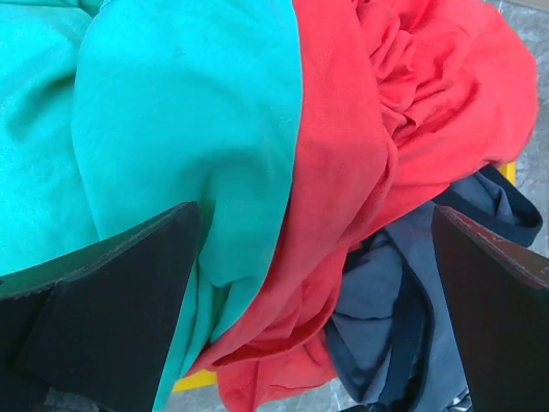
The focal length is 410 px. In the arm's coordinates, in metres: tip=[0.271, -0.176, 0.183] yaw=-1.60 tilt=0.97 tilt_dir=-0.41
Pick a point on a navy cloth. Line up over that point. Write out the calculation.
Navy cloth: pixel (389, 329)
Where the gripper would land: (280, 204)
Gap right in the image ≈ 0.088 m
Gap up in the image ≈ -0.085 m
Image right, in the arm's axes = (cos(yaw), sin(yaw)) = (cos(-1.60), sin(-1.60)) = (-0.029, -1.000)
Image up, in the arm's axes = (-sin(yaw), cos(yaw)) = (1.000, -0.029)
Move = gap right * image right + gap up * image up = 0.088 * (-0.029, -1.000) + (-0.085) * (1.000, -0.029) = (-0.088, -0.086) m
New position = tip + move = (0.271, -0.176) + (-0.088, -0.086) = (0.183, -0.262) m
Distance to move = sqrt((-0.088)^2 + (-0.086)^2) = 0.123 m
Lined up to begin with (within 0.02 m)? 0.123 >= 0.02, so no
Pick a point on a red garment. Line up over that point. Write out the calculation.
Red garment: pixel (419, 78)
Where the gripper would land: (280, 204)
Gap right in the image ≈ 0.103 m
Gap up in the image ≈ 0.071 m
Image right, in the arm's axes = (cos(yaw), sin(yaw)) = (cos(-1.60), sin(-1.60)) = (-0.029, -1.000)
Image up, in the arm's axes = (-sin(yaw), cos(yaw)) = (1.000, -0.029)
Move = gap right * image right + gap up * image up = 0.103 * (-0.029, -1.000) + 0.071 * (1.000, -0.029) = (0.068, -0.105) m
New position = tip + move = (0.271, -0.176) + (0.068, -0.105) = (0.339, -0.281) m
Distance to move = sqrt(0.068^2 + (-0.105)^2) = 0.125 m
Lined up to begin with (within 0.02 m)? 0.125 >= 0.02, so no
